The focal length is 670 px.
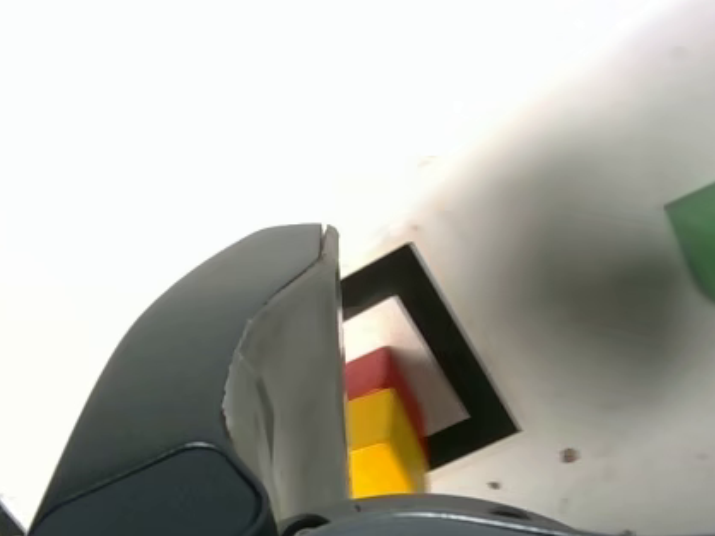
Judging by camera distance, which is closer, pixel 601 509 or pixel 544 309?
pixel 544 309

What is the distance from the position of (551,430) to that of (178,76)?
231mm

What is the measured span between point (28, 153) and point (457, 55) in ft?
0.628

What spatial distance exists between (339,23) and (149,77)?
0.272 feet

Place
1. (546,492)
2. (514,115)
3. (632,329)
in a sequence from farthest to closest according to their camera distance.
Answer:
(546,492)
(632,329)
(514,115)

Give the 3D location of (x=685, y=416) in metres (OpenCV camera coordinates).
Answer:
(0.150, 0.068, 0.307)

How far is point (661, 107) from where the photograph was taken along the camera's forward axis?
0.269 m

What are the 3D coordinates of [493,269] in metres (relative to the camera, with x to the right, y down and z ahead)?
(0.059, 0.001, 0.293)

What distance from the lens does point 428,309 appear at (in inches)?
11.86

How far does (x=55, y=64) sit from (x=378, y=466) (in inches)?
8.39

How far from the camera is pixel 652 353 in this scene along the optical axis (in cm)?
30.0

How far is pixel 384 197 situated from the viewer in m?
0.288

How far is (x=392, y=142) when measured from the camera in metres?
0.281

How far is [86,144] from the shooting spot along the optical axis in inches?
11.44

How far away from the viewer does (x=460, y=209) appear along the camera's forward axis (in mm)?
287

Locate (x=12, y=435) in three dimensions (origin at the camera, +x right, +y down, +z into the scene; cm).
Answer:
(-18.2, 8.8, 34.0)

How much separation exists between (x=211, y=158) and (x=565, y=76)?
5.86 inches

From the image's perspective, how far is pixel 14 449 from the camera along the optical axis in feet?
1.123

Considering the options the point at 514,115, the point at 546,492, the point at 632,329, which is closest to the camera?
the point at 514,115

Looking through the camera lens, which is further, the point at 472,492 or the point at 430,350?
the point at 472,492

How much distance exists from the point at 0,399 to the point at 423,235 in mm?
232

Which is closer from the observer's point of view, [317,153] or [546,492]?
[317,153]

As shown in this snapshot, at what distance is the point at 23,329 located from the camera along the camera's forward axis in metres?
0.321
